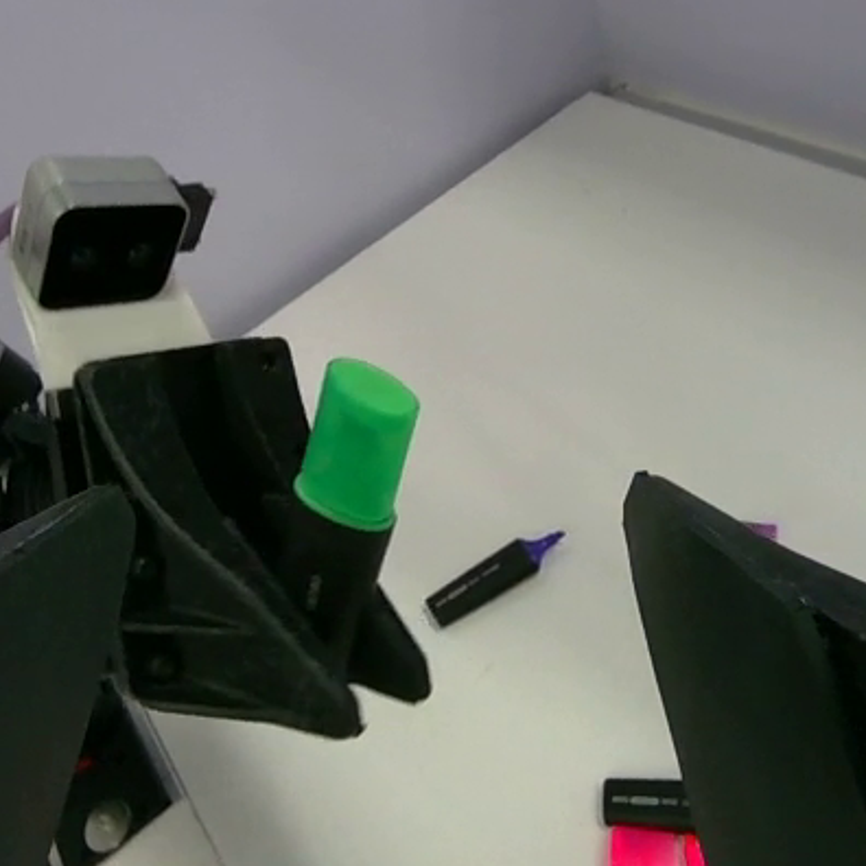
Operator: Does the uncapped purple-tipped marker lie closer than 300 mm to the tips of the claw?
(a) Yes (b) No
Robot: (b)
